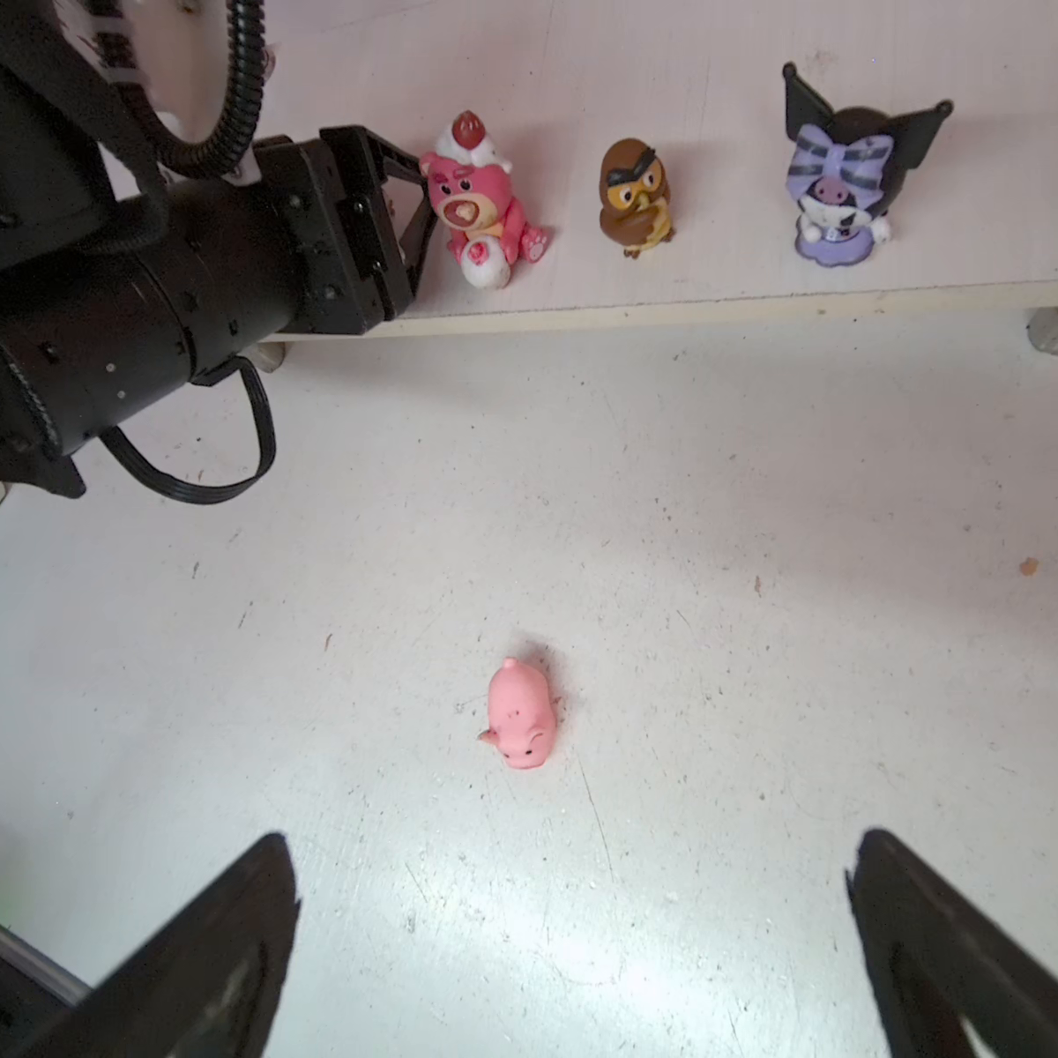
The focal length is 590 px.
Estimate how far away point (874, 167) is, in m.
0.192
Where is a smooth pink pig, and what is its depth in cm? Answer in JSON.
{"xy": [522, 716], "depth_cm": 28.6}
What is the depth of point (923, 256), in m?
0.236
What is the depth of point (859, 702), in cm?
26.5
